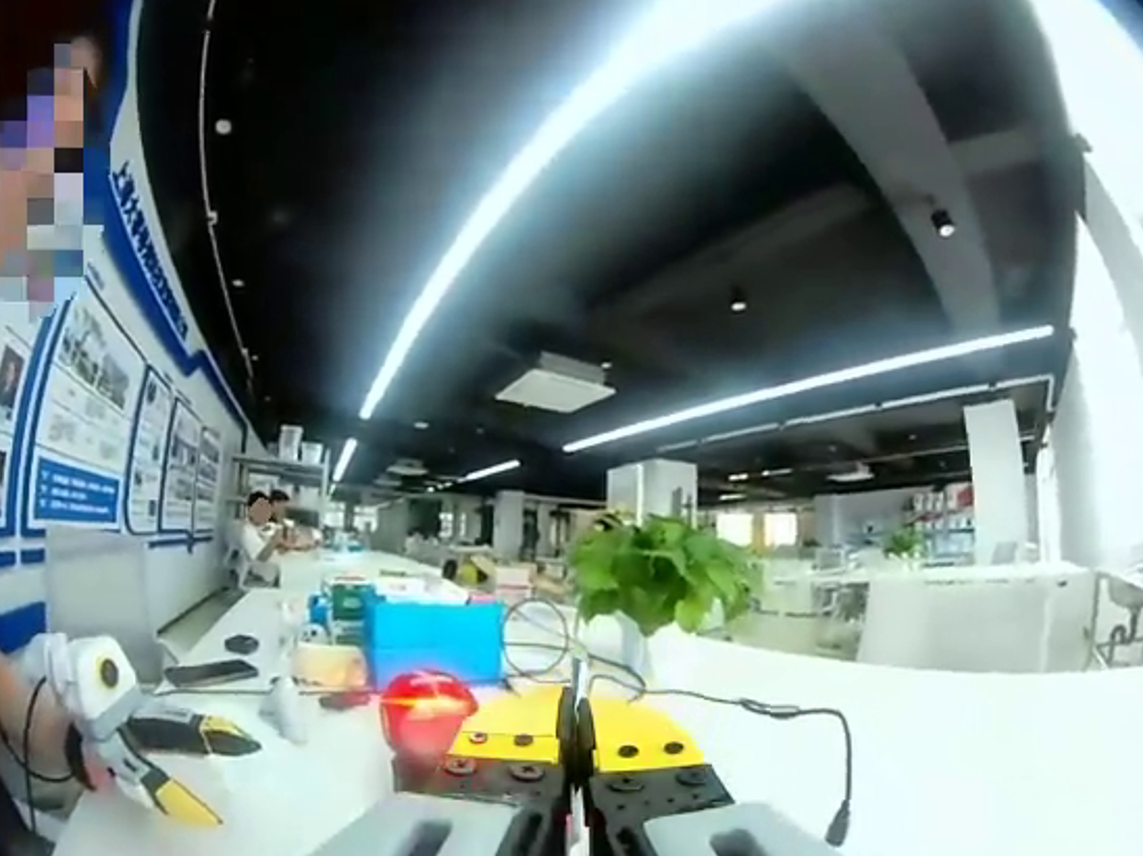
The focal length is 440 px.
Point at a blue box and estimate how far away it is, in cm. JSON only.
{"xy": [448, 638], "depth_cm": 64.8}
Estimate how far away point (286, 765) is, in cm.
30.3
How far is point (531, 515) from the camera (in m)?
5.29
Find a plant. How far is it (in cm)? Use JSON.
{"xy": [661, 571], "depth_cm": 73.7}
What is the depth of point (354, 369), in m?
4.12
